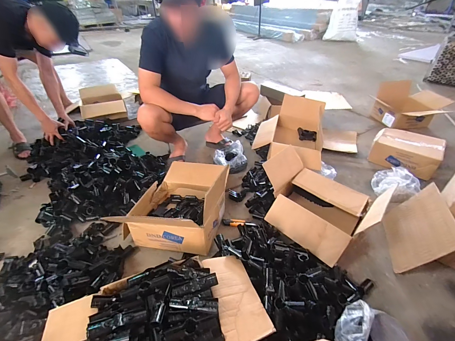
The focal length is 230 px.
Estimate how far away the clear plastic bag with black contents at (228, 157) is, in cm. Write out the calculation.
Edges: (214, 162), (243, 148)
Real size ≈ 19.3 cm
Size in pixels = √((243 − 214)² + (162 − 148)²) = 32 px
Distance from the camera = focal length × real size ÷ size in pixels = 230 × 19.3 ÷ 32 = 138.7 cm
